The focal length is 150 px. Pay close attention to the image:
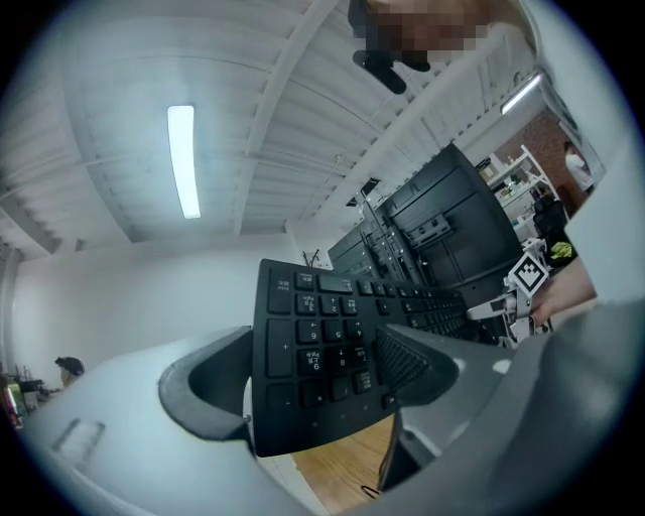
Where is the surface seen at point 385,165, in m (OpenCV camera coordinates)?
(1.064, -1.438, 2.065)

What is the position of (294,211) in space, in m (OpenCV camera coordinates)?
(-0.393, -0.785, 2.518)

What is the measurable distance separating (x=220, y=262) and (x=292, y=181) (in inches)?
58.41

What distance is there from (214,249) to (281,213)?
1.191m

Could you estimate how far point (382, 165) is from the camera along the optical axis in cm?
204.9

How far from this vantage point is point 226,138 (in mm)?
1037

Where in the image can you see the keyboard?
(301, 312)

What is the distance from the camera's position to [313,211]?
8.907 feet

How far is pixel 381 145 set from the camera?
1618 mm

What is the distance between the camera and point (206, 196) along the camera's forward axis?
4.885 ft

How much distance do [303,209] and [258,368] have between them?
264.4 centimetres

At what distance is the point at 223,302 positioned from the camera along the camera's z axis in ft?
5.483

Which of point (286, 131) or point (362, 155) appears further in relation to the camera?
point (362, 155)

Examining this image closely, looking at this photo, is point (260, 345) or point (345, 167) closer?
point (260, 345)

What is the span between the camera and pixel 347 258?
1.153m

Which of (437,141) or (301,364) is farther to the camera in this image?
(437,141)

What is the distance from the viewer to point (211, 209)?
1692mm

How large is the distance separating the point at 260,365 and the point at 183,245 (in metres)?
2.444
